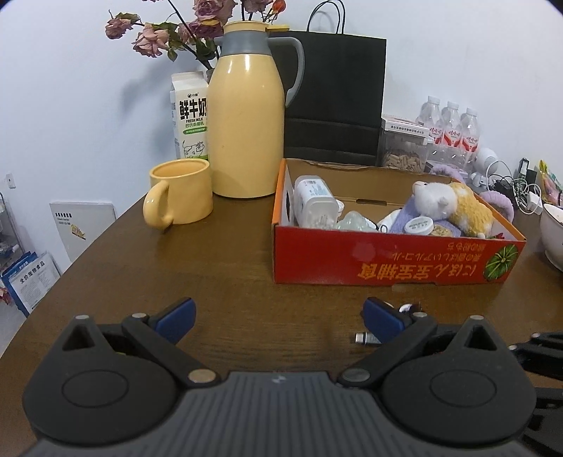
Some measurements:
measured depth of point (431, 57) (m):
0.48
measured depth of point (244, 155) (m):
0.42
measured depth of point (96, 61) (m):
0.54
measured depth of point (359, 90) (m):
0.47
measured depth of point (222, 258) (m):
0.31
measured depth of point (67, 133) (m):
0.67
